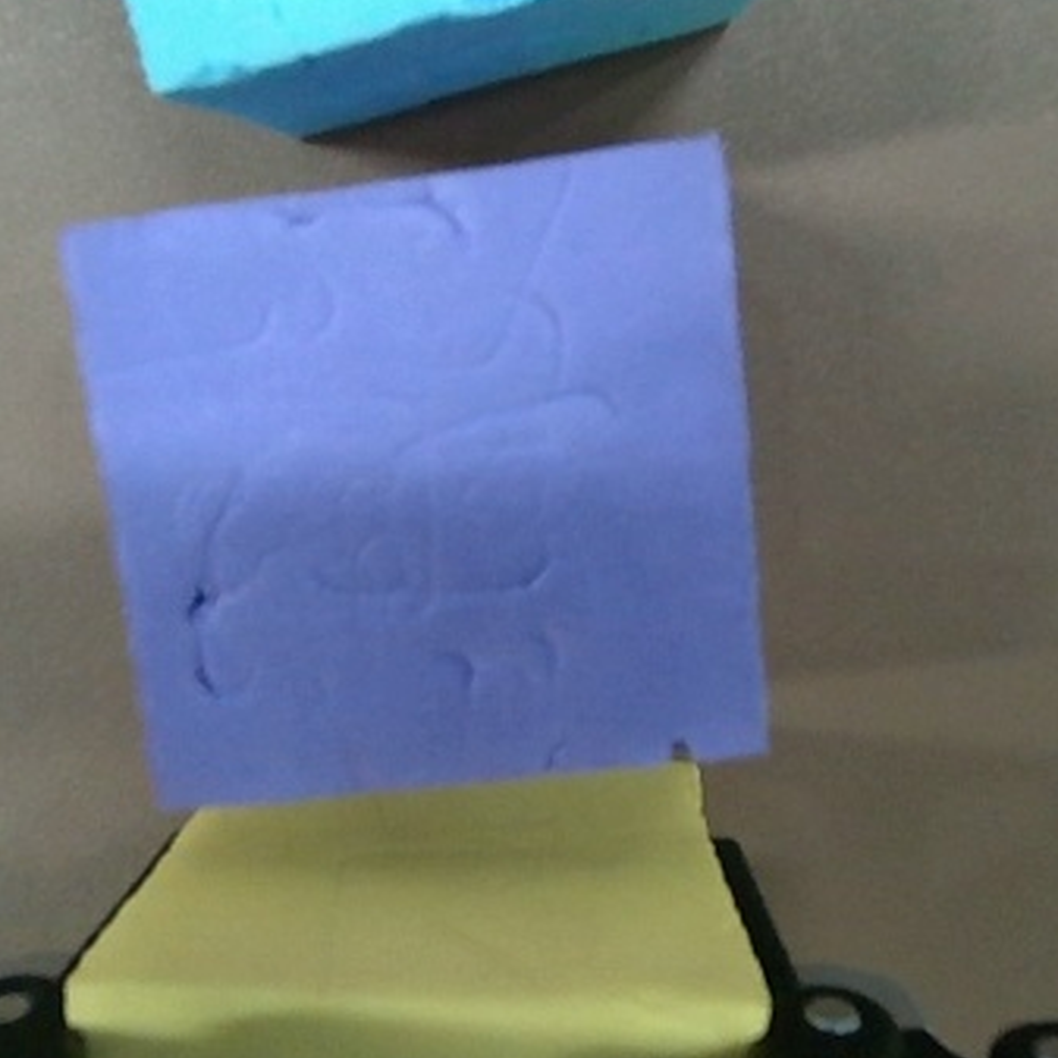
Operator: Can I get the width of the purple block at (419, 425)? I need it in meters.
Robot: 0.059 m
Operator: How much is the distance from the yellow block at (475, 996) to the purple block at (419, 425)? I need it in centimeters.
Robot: 5.3 cm
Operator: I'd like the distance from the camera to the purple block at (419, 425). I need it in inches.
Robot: 4.4 in
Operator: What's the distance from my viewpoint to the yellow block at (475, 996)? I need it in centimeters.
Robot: 11.1 cm
